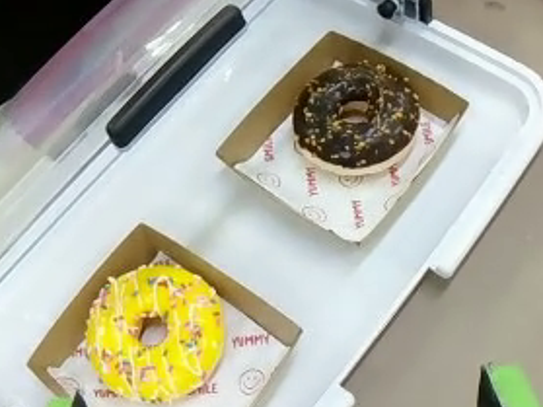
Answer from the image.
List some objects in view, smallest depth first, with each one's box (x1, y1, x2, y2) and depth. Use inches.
1. yellow frosted donut: [86, 265, 224, 403]; 17.8 in
2. chocolate donut: [292, 62, 420, 175]; 20.7 in
3. cardboard food tray: [216, 31, 467, 245]; 21.1 in

